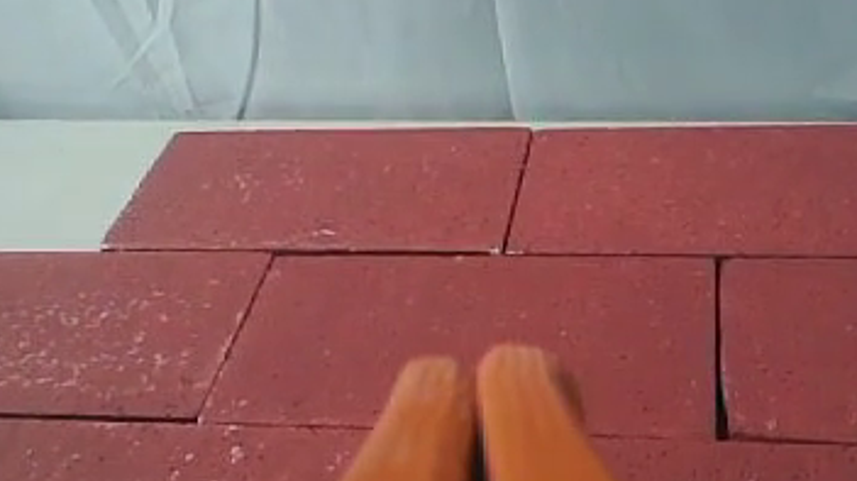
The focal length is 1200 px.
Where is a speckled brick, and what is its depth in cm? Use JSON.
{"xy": [433, 189], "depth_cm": 68.5}
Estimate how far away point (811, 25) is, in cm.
75.3
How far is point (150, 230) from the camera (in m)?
0.69
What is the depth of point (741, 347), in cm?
55.3
